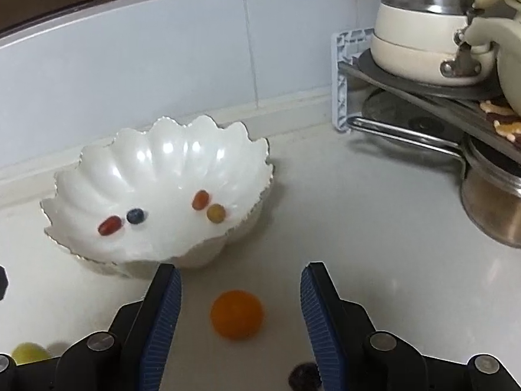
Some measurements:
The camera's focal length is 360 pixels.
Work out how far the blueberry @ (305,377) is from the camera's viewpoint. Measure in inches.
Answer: Roughly 10 in.
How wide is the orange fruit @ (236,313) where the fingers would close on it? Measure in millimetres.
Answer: roughly 45 mm
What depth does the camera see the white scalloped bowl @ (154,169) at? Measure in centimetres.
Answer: 52 cm from the camera.
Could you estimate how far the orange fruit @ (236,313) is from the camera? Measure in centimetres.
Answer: 29 cm, roughly.
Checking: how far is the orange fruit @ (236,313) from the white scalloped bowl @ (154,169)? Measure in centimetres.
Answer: Best guess: 29 cm.
